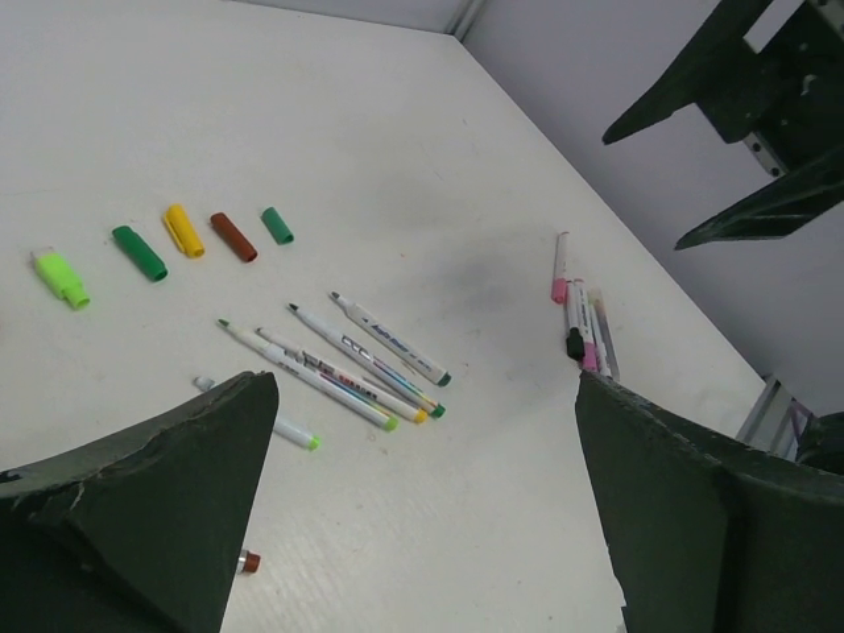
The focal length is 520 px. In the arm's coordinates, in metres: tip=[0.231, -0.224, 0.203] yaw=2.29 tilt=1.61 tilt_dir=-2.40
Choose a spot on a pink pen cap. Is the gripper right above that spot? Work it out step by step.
Pink pen cap: at (558, 286)
Spot straight below the gripper: (259, 560)
Offset right in the picture ≈ 0.245 m
Offset up in the picture ≈ 0.310 m
Picture right, in the arm's axes = (cos(yaw), sin(yaw)) = (cos(2.29), sin(2.29)) = (-0.659, 0.752)
Picture up, in the arm's axes = (-sin(yaw), cos(yaw)) = (-0.752, -0.659)
Move = offset right · picture right + offset up · picture up = 0.245 · (-0.659, 0.752) + 0.310 · (-0.752, -0.659) = (-0.395, -0.020) m
Target = tip + move = (0.231, -0.224) + (-0.395, -0.020) = (-0.164, -0.244) m
Distance to move = √((-0.395)² + (-0.020)²) = 0.396 m
Lined up (within 0.02 m)? 0.396 ≥ 0.02, so no
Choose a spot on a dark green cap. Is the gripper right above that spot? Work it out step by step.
Dark green cap: at (129, 243)
Spot straight below the gripper: (259, 560)
Offset right in the picture ≈ -0.127 m
Offset up in the picture ≈ 0.169 m
Picture right, in the arm's axes = (cos(yaw), sin(yaw)) = (cos(2.29), sin(2.29)) = (-0.659, 0.752)
Picture up, in the arm's axes = (-sin(yaw), cos(yaw)) = (-0.752, -0.659)
Move = offset right · picture right + offset up · picture up = -0.127 · (-0.659, 0.752) + 0.169 · (-0.752, -0.659) = (-0.043, -0.207) m
Target = tip + move = (0.231, -0.224) + (-0.043, -0.207) = (0.188, -0.431) m
Distance to move = √((-0.043)² + (-0.207)²) = 0.211 m
Lined up (within 0.02 m)? 0.211 ≥ 0.02, so no
